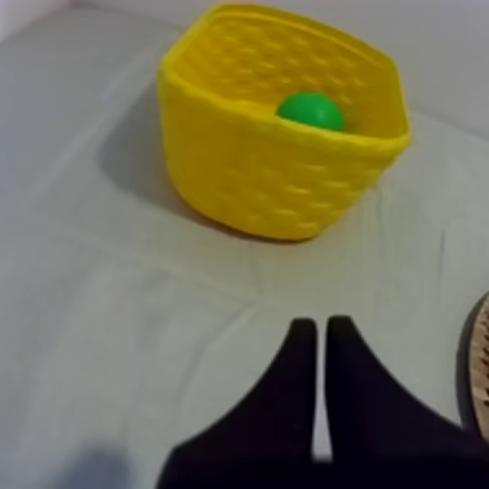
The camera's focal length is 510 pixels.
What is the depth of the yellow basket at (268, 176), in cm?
37.1
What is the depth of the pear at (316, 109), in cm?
49.3
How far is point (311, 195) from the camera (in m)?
0.37
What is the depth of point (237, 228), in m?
0.40
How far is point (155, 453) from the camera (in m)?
0.26
